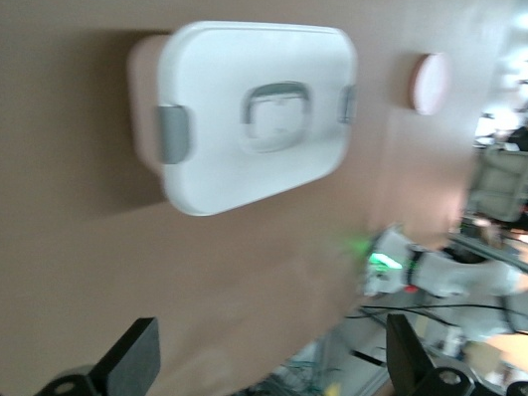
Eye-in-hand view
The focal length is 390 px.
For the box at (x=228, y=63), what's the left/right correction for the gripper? 7.4 cm left
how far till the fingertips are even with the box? 30.1 cm
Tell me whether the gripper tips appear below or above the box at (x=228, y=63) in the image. below
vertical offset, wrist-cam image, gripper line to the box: 16.9 cm up
